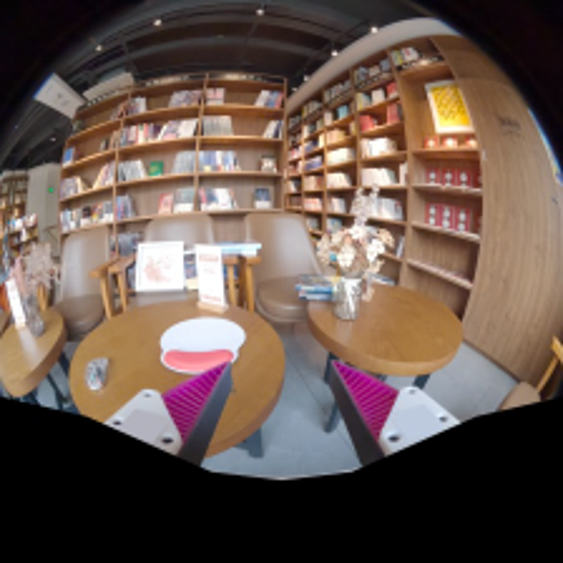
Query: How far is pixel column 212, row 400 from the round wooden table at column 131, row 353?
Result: 50.2cm
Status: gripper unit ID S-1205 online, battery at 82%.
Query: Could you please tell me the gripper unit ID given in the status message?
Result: The gripper unit ID is S-1205.
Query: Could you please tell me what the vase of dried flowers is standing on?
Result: The vase of dried flowers is standing on the round wooden table on the right.
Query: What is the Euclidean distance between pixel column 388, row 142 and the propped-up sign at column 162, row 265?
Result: 248.6cm
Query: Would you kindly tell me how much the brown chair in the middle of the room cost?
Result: I'm sorry, but the photo doesn't show what the chair cost, so I can't tell.
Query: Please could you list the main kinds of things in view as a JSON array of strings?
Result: ["bookshelves", "books", "tables", "chairs", "flowers", "vase", "framed picture", "sign", "gripper fingers"]
